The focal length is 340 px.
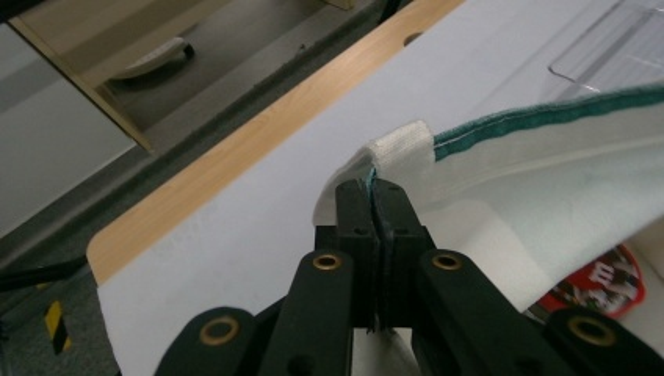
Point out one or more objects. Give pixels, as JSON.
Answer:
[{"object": "cloth", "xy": [508, 179]}]

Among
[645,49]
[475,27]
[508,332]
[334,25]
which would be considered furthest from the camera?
[334,25]

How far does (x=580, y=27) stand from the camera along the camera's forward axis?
1.430 feet

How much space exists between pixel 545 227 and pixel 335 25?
5.212 feet

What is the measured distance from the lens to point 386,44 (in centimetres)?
52.5

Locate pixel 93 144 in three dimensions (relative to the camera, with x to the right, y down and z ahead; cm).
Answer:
(-85.0, -15.4, 119.9)

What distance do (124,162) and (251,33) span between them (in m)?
0.847

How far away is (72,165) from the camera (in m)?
1.190

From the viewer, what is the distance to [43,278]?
1044 millimetres

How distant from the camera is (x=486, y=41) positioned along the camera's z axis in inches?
17.98

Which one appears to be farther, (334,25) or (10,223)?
(334,25)

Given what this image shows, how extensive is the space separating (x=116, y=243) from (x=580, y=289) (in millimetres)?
469

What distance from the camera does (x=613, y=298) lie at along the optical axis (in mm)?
204

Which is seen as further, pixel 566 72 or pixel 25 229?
pixel 25 229

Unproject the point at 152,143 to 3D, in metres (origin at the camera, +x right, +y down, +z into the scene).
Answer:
(-0.728, -0.182, 1.370)

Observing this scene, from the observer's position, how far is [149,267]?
1.213 feet

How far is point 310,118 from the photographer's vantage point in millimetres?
470
